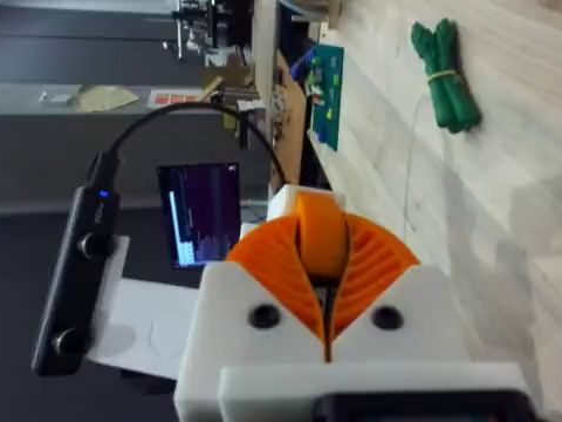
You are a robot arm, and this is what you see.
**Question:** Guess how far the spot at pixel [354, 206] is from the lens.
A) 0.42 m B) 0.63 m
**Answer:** B

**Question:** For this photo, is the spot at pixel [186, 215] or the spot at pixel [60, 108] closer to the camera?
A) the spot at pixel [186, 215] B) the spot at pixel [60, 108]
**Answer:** A

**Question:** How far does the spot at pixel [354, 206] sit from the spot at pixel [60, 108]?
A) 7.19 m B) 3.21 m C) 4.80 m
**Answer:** B

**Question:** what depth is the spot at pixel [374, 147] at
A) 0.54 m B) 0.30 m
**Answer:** A

